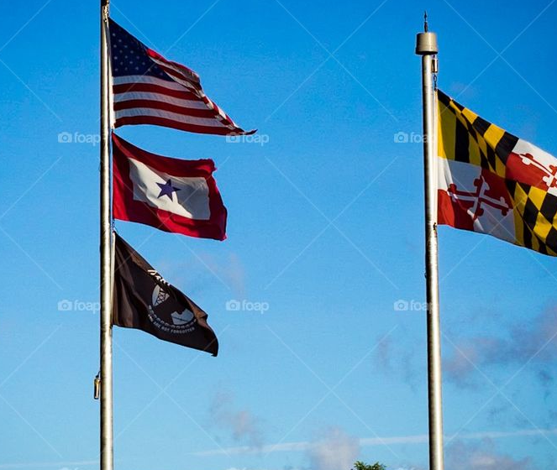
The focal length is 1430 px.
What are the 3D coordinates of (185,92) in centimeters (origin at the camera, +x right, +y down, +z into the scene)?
(-162, -248, 2478)

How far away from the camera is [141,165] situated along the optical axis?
80.4ft

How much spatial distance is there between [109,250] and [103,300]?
33.8 inches

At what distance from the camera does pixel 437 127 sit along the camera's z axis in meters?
24.4

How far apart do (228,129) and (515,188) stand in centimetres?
501

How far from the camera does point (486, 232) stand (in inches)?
952

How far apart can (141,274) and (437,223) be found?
16.7 ft

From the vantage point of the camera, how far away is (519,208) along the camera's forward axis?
2424 cm

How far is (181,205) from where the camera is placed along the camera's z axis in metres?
24.5

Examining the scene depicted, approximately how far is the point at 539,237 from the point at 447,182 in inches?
70.7

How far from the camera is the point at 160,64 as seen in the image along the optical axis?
24.9 metres

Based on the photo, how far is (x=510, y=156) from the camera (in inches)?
956

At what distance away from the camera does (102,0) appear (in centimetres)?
2522

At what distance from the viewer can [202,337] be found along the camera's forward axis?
79.1 ft

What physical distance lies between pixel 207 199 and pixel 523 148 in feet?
17.9

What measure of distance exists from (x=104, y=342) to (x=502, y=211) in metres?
7.06

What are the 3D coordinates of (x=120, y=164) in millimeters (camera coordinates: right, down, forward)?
(-2718, -1222, 24495)

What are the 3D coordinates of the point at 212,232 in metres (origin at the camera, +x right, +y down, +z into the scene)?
(-1.14, -0.05, 24.52)
